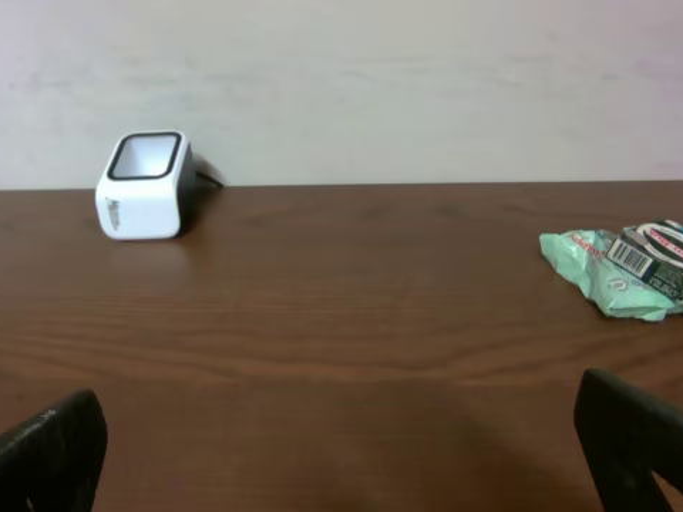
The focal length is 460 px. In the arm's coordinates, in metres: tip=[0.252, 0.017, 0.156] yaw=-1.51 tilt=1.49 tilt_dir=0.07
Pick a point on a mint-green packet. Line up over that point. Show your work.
Mint-green packet: pixel (575, 249)
Where the gripper would land: below the picture
Gap right in the picture ~ 0.209 m
Gap up in the picture ~ 0.290 m
Picture right, in the arm's axes = (cos(yaw), sin(yaw)) = (cos(-1.51), sin(-1.51)) = (0.061, -0.998)
Picture up, in the arm's axes = (-sin(yaw), cos(yaw)) = (0.998, 0.061)
Move = gap right * picture right + gap up * picture up = 0.209 * (0.061, -0.998) + 0.290 * (0.998, 0.061) = (0.302, -0.191) m
Target = tip + move = (0.252, 0.017) + (0.302, -0.191) = (0.554, -0.174) m
Distance to move = sqrt(0.302**2 + (-0.191)**2) = 0.357 m
Lined up before the move (within 0.02 m)? 0.357 >= 0.02, so no
